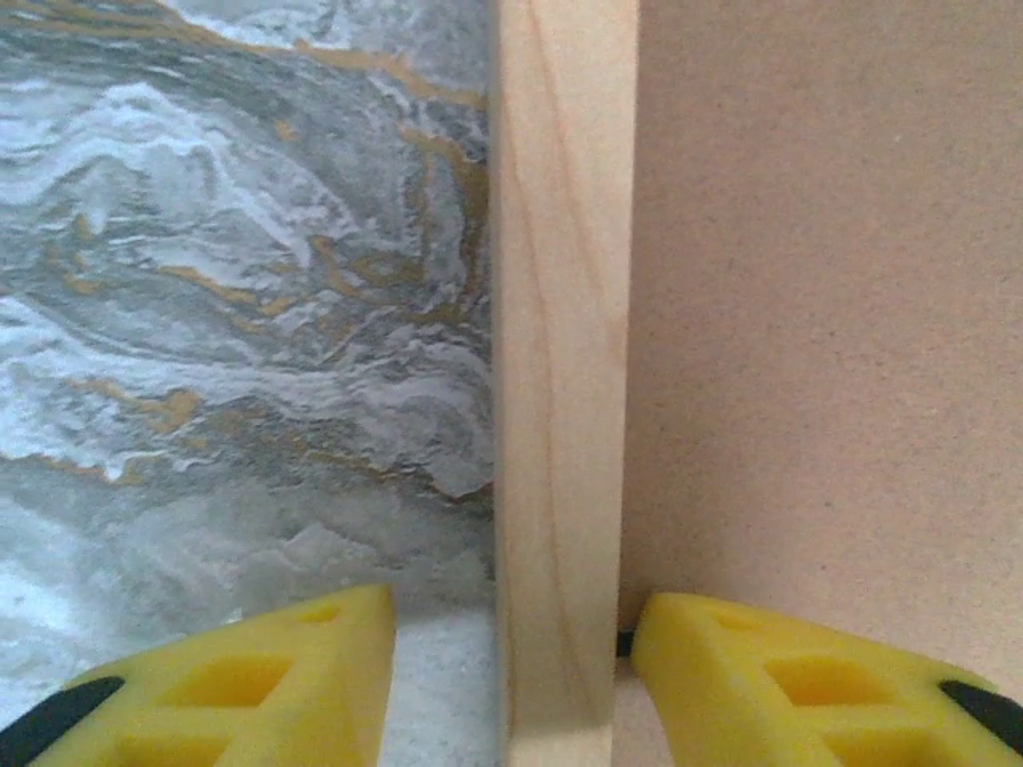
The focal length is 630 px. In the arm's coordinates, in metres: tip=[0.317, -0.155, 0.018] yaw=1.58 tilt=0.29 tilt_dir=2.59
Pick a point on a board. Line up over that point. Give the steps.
Board: pixel (831, 288)
Where the gripper would land: (528, 620)
Offset right in the picture ≈ 0.042 m
Offset up in the picture ≈ 0.049 m
Picture right, in the arm's axes = (cos(yaw), sin(yaw)) = (cos(1.58), sin(1.58)) = (-0.009, 1.000)
Picture up, in the arm's axes = (-sin(yaw), cos(yaw)) = (-1.000, -0.009)
Move = offset right × picture right + offset up × picture up = 0.042 × (-0.009, 1.000) + 0.049 × (-1.000, -0.009) = (-0.049, 0.042) m
Target = tip + move = (0.317, -0.155) + (-0.049, 0.042) = (0.268, -0.113) m
Distance to move = √((-0.049)² + 0.042²) = 0.065 m
Already lined up (within 0.02 m)? 0.065 ≥ 0.02, so no
